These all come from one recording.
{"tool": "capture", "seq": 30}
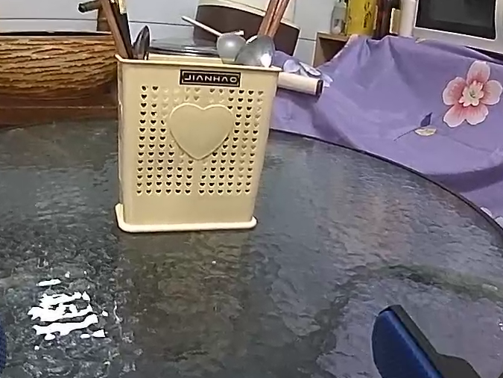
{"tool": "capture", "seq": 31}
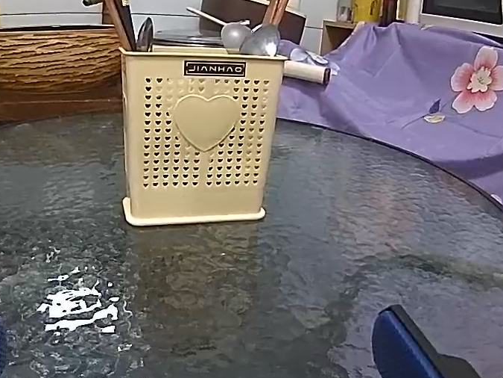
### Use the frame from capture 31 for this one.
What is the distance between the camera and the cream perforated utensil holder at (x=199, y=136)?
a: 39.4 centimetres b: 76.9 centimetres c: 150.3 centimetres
a

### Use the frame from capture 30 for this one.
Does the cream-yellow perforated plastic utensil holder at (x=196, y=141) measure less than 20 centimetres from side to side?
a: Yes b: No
a

